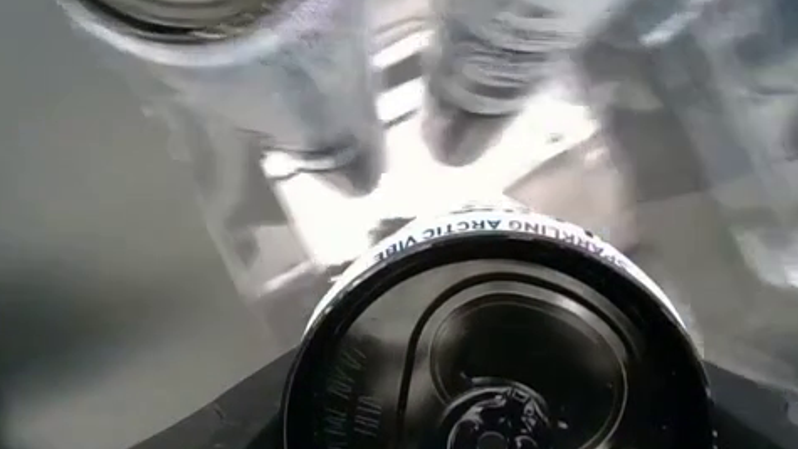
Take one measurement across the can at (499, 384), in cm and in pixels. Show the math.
Physical size ≈ 5.6 cm
Endpoints: (288, 384), (706, 384)
Apparent size = 706 - 288 = 418 px
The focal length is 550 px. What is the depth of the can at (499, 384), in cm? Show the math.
Distance from the camera = focal length * physical size / apparent size = 550 * 5.6 / 418 = 7.4 cm
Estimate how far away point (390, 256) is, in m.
0.073
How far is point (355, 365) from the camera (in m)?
0.075
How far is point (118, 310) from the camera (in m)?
0.260
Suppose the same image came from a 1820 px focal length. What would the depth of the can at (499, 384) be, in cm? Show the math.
Distance from the camera = focal length * physical size / apparent size = 1820 * 5.6 / 418 = 24.4 cm
